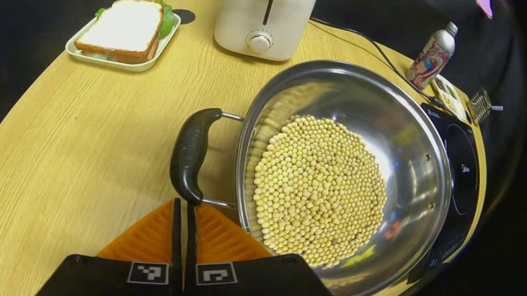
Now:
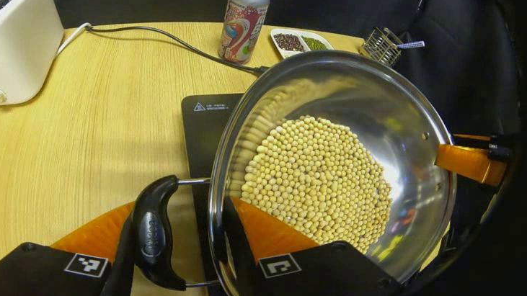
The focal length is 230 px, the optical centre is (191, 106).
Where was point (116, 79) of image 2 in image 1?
hidden
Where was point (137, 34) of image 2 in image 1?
[349, 37]
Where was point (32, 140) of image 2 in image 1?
hidden
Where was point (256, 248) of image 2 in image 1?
on the gripper
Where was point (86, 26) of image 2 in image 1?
hidden
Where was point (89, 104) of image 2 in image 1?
hidden
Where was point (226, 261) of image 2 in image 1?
on the gripper
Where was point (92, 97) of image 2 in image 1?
hidden
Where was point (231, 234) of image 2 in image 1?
on the gripper
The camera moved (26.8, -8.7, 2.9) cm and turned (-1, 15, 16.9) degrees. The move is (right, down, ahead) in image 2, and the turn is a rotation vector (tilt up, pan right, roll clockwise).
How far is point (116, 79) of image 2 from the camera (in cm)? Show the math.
Same point in image 1: hidden, so can't triangulate
Depth by eye ≈ 34.1 cm
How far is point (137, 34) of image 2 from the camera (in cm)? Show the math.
Same point in image 1: (349, 37)
Lens distortion: too large to triangulate
Depth by eye ≈ 42.1 cm
